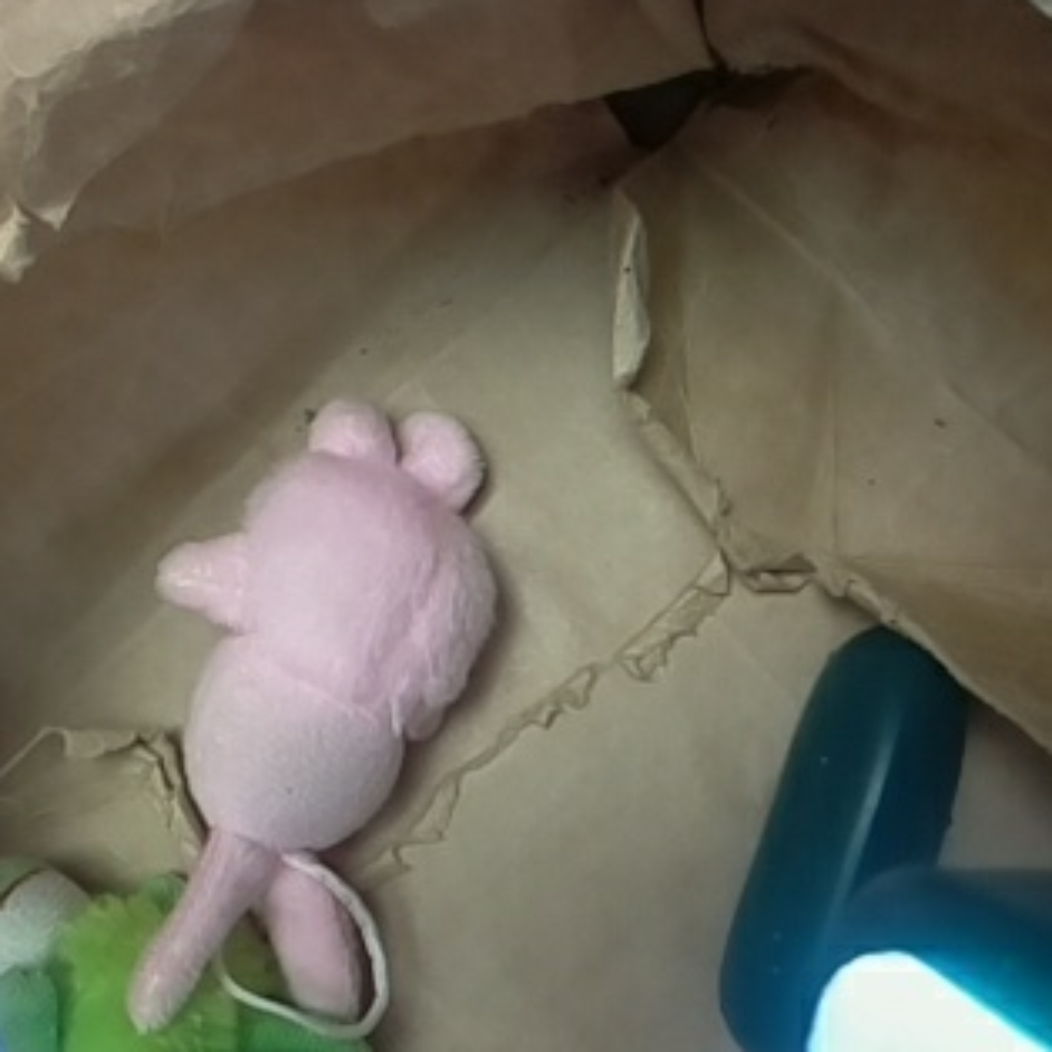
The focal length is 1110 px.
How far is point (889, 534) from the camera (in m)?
0.190
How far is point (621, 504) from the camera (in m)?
0.198
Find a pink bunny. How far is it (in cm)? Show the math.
Location: (346, 594)
Endpoints: (300, 1003), (338, 404)
Apparent size = √((338 − 300)² + (1003 − 404)²) = 600 px
Physical size ≈ 9.8 cm
Distance from the camera = focal length × physical size ÷ apparent size = 1110 × 9.8 ÷ 600 = 18.1 cm
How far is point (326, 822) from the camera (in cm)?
17.5
